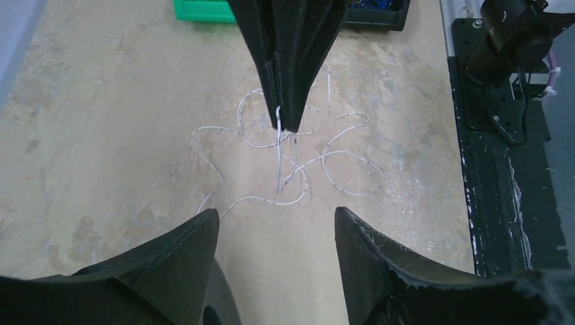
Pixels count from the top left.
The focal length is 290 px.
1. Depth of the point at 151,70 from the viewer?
~0.470m.
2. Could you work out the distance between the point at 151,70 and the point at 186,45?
~0.071m.
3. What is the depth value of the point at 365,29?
~0.471m.
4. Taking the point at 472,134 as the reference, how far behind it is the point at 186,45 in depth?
~0.067m.
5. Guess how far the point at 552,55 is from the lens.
~0.446m.
